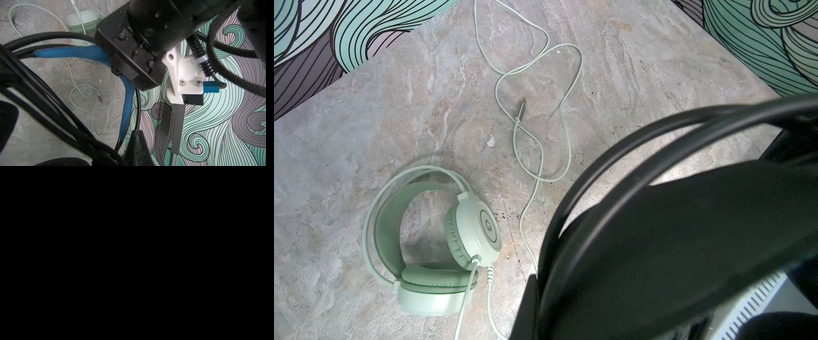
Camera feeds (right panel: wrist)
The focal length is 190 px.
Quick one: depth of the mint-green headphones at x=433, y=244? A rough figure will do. 34 centimetres
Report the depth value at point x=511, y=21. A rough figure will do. 45 centimetres
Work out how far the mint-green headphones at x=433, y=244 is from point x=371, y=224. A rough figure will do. 12 centimetres
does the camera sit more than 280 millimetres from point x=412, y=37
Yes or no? yes
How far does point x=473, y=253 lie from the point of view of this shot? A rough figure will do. 26 centimetres
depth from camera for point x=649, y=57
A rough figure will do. 44 centimetres
